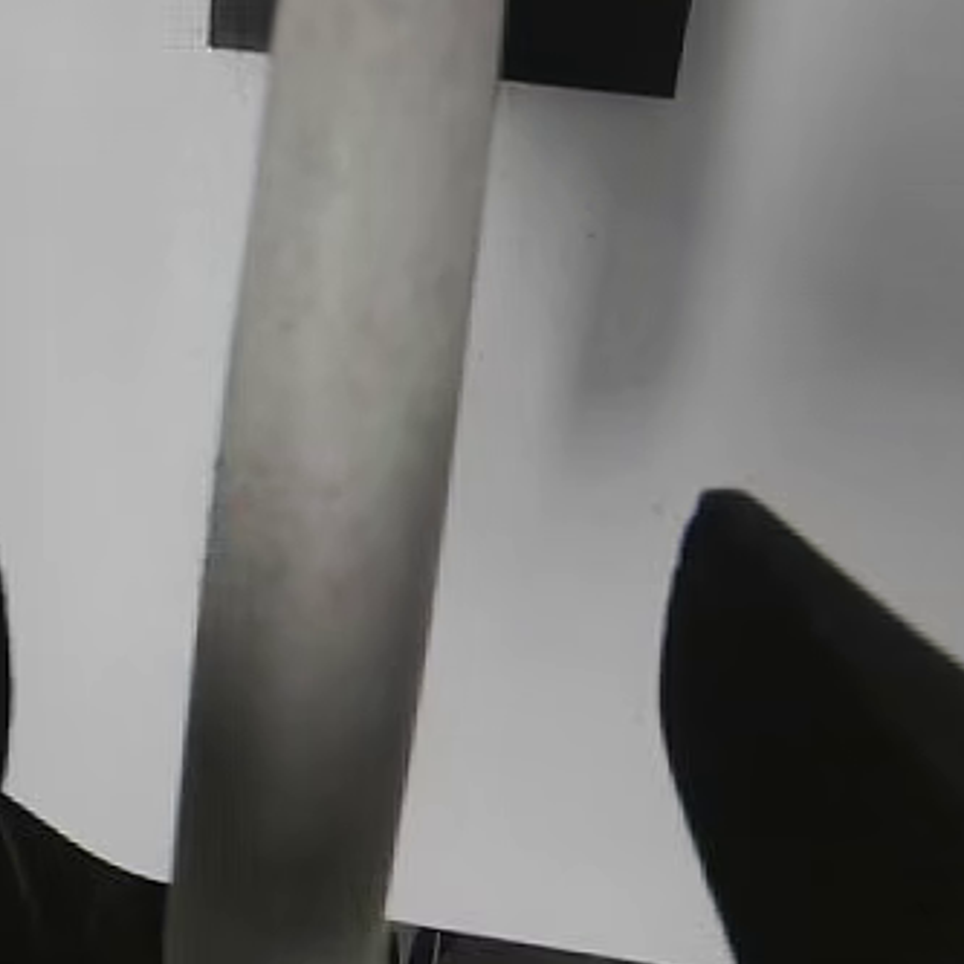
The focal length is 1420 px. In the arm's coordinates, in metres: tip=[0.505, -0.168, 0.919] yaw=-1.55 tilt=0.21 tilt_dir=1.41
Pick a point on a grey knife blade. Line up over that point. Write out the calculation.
Grey knife blade: at (348, 409)
Spot straight below the gripper: (339, 621)
Error right in the picture ≈ 0.001 m
Error up in the picture ≈ 0.023 m
Picture right, in the arm's axes = (cos(yaw), sin(yaw)) = (cos(-1.55), sin(-1.55)) = (0.021, -1.000)
Picture up, in the arm's axes = (-sin(yaw), cos(yaw)) = (1.000, 0.021)
Move = error right × picture right + error up × picture up = 0.001 × (0.021, -1.000) + 0.023 × (1.000, 0.021) = (0.023, -0.001) m
New position = tip + move = (0.505, -0.168) + (0.023, -0.001) = (0.528, -0.169) m
Length of the move = √(0.023² + (-0.001)²) = 0.023 m
Already lined up (within 0.02 m)? 0.023 ≥ 0.02, so no
